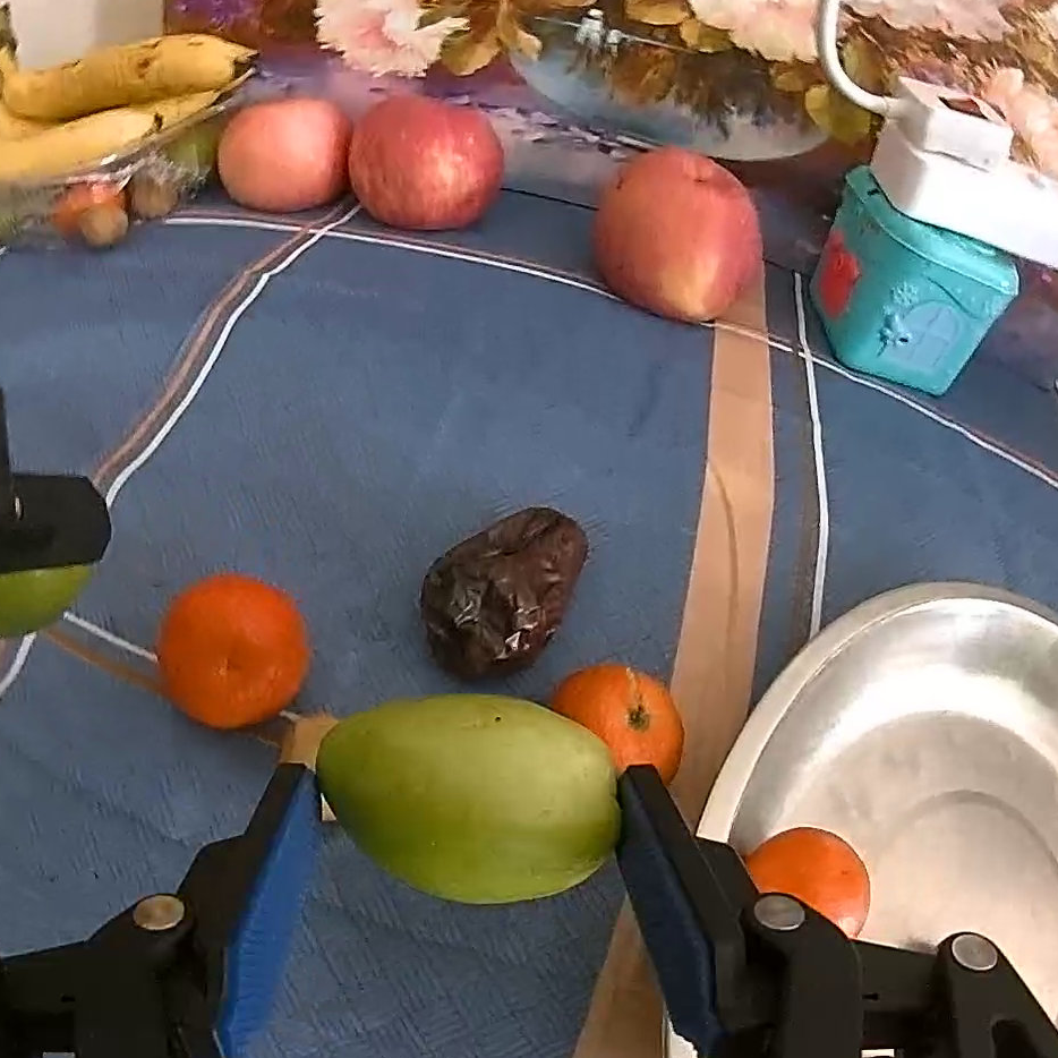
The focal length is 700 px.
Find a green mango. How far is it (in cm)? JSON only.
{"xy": [466, 796], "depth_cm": 10.5}
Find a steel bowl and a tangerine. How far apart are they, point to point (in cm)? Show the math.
Steel bowl: at (1001, 782), depth ≈ 17.7 cm
Tangerine: at (233, 654), depth ≈ 16.1 cm
Gap across the image ≈ 24.3 cm
Depth gap = 17.7 - 16.1 = 1.6 cm
Distance = √(gap across the image² + depth gap²) = √(24.3² + 1.6²) = 24.4 cm
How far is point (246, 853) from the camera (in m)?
0.090
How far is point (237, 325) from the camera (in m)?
0.259
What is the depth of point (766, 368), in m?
0.262
